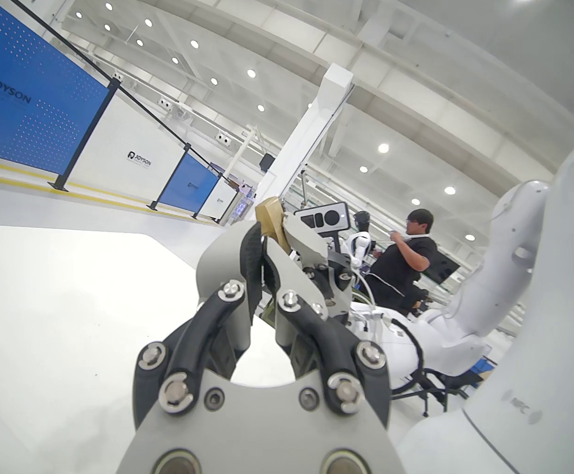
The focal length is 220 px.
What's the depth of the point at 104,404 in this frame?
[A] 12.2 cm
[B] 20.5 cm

B

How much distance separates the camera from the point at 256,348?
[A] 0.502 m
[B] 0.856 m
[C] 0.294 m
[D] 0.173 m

A

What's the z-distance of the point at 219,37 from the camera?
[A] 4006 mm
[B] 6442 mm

A

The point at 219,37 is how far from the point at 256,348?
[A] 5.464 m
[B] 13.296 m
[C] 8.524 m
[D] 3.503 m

A

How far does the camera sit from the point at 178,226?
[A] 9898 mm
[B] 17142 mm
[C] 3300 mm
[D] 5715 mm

C

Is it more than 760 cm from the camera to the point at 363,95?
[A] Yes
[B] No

B

